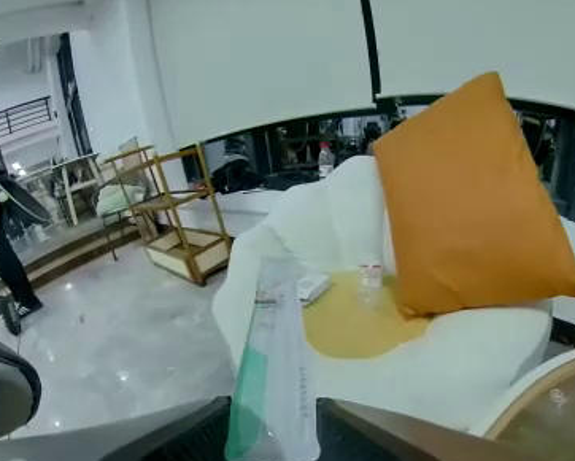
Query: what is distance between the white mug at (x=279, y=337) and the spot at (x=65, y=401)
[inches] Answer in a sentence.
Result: I can't spot any white mug.
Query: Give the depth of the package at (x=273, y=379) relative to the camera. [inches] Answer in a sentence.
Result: It's roughly 4.0 inches from the lens.
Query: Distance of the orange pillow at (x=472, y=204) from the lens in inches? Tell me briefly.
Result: Roughly 16.3 inches from the viewpoint.
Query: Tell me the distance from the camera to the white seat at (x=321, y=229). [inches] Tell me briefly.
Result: 32.0 inches.
